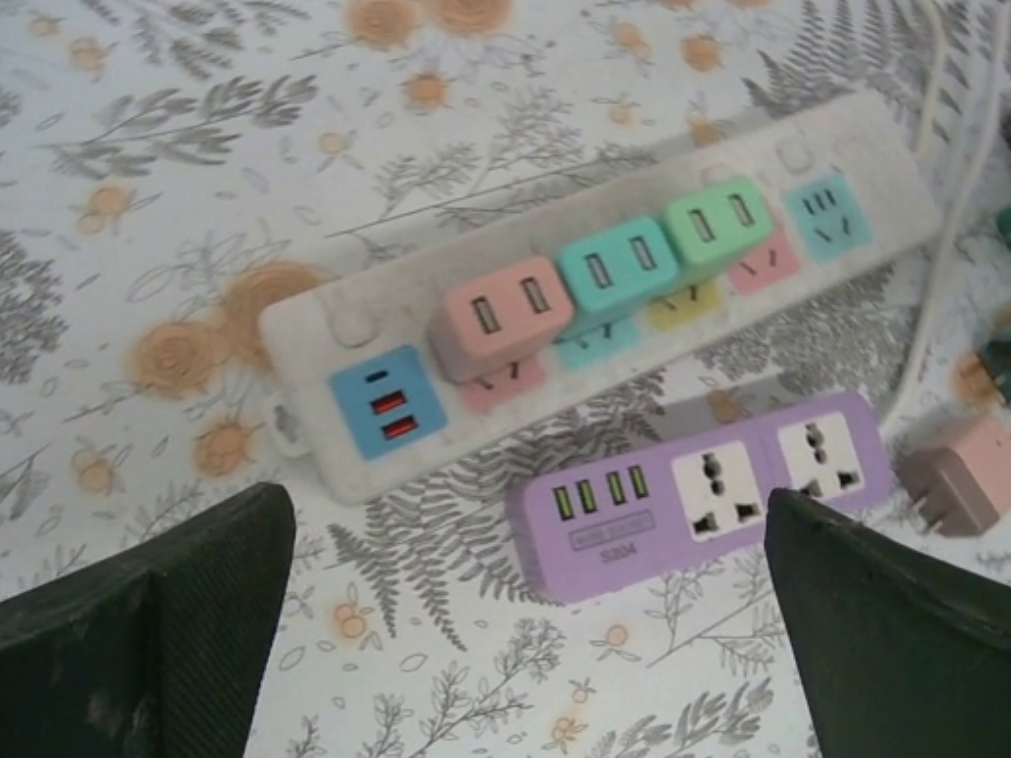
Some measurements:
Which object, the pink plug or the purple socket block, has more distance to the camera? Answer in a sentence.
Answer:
Between the pink plug and the purple socket block, the one lying at greater depth is the purple socket block.
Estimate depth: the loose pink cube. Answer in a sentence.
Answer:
The range from the camera to the loose pink cube is 33.7 centimetres.
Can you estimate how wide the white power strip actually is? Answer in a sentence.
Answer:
A gripper closing on the white power strip needs an opening of about 7.7 centimetres.
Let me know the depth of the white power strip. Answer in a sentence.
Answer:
Along the camera's viewing axis, the white power strip is 35.2 centimetres out.
